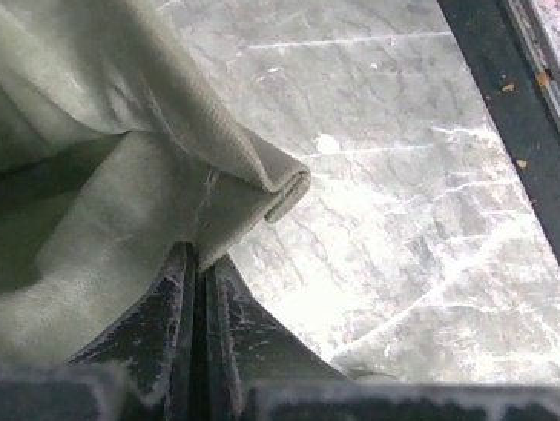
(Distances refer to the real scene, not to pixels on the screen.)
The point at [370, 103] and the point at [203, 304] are 19.7 centimetres apart.
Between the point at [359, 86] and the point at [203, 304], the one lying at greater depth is the point at [359, 86].
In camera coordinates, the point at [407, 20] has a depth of 28.0 centimetres.
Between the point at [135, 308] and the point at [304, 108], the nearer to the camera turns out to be the point at [135, 308].
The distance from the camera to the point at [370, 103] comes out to 28.4 centimetres.
